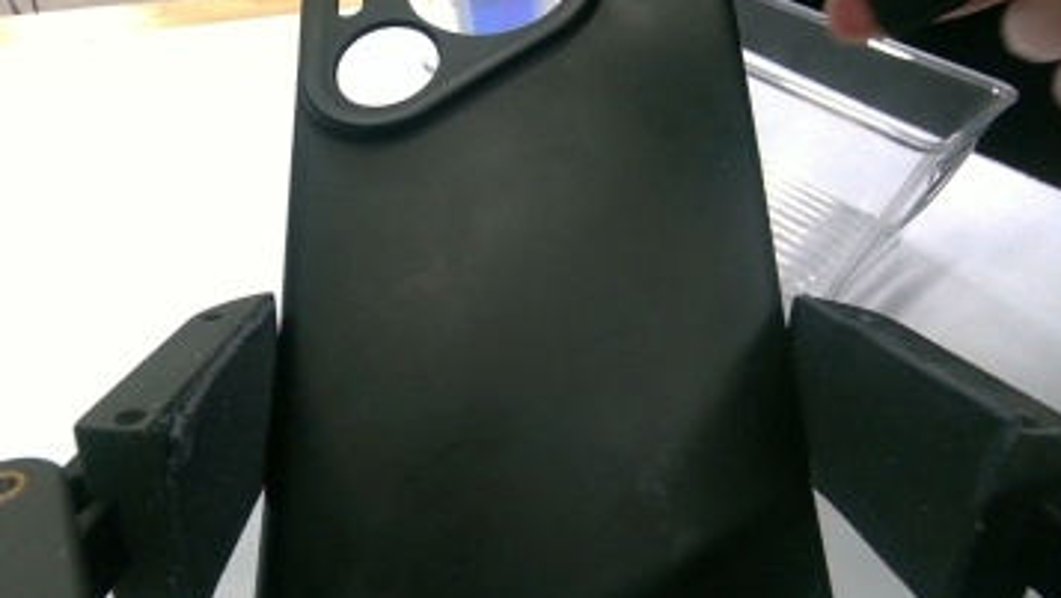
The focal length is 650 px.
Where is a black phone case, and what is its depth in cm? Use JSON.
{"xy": [539, 522], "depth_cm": 7.7}
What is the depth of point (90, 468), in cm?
6.2
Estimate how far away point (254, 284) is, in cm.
22.5
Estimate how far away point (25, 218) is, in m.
0.23
